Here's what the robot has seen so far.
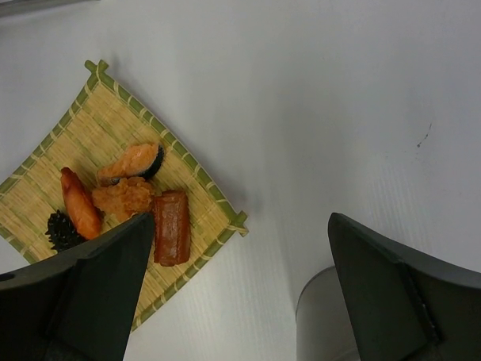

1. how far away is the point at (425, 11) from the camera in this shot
The camera is 10.5 inches from the point at (425, 11).
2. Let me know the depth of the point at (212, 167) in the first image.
It's about 11.9 inches away.
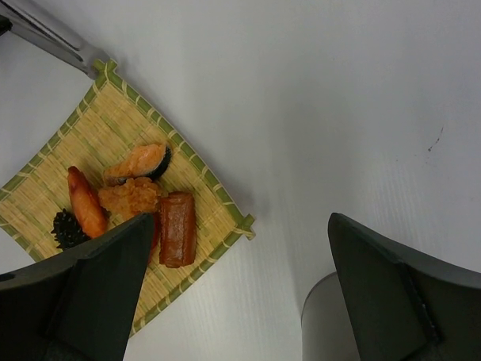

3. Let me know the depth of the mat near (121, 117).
It's about 12.2 inches away.
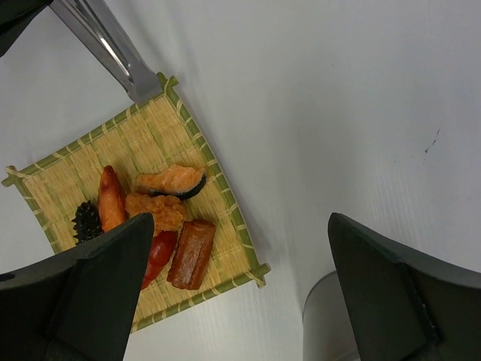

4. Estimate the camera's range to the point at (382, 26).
11.1 inches from the camera.
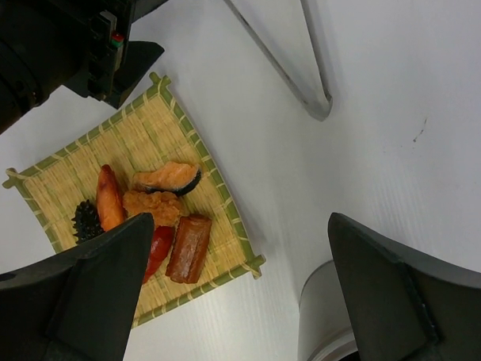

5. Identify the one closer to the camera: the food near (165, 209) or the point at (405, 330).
That would be the point at (405, 330).
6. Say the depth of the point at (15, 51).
I'd estimate 7.0 inches.
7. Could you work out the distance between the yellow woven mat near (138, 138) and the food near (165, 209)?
About 3.6 inches.
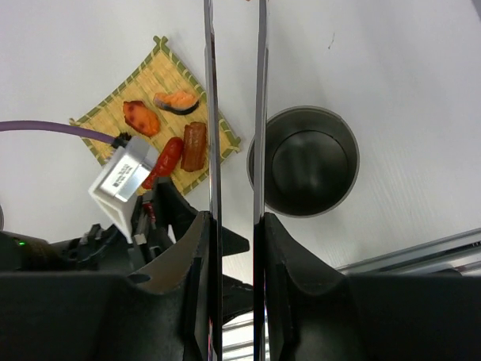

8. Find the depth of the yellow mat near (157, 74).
Its depth is about 19.2 inches.
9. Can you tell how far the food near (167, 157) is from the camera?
Roughly 18.2 inches from the viewpoint.
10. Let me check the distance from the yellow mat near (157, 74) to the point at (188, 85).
Looks like 2.3 inches.
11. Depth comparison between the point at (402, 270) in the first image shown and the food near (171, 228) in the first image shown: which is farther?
The farther one is the food near (171, 228) in the first image shown.
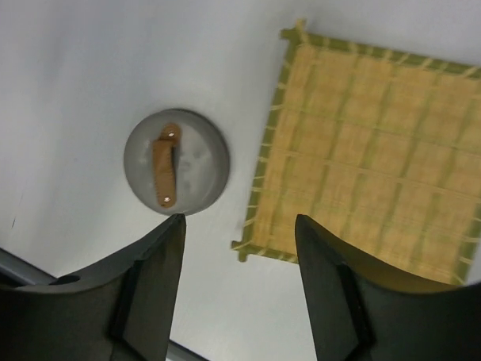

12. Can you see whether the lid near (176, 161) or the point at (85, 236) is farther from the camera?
Looks like the point at (85, 236).
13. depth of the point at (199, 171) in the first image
Approximately 11.7 inches.
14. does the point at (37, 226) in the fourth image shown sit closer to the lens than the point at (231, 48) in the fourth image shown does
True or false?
False
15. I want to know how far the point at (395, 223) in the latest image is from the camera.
Roughly 11.4 inches from the viewpoint.
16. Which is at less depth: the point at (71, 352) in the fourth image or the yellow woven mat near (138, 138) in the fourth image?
The point at (71, 352) in the fourth image is the nearer one.
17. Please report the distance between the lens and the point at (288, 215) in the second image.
Approximately 11.4 inches.
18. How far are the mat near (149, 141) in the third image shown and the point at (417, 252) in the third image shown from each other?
Close to 11.0 inches.
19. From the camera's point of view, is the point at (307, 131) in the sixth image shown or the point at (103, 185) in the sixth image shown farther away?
The point at (103, 185) in the sixth image shown sits farther back.
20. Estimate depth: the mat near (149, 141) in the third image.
Roughly 12.7 inches from the viewpoint.
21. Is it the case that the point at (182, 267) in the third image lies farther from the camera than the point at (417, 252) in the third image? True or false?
True
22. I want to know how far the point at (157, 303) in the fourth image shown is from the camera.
13.0 inches.
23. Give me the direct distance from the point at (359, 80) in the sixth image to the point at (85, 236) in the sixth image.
Straight line: 13.3 inches.
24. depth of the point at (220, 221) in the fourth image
Its depth is about 12.3 inches.
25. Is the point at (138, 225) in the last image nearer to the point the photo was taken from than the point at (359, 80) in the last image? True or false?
False
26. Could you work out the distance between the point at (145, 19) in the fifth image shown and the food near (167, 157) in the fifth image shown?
Looks like 9.3 inches.
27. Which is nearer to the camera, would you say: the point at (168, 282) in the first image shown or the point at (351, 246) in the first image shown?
The point at (351, 246) in the first image shown is closest.
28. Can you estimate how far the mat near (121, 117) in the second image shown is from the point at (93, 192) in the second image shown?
Straight line: 3.1 inches.
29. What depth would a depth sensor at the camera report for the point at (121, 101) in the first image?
The point at (121, 101) in the first image sits about 12.0 inches away.
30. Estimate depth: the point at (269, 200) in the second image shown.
11.6 inches or so.
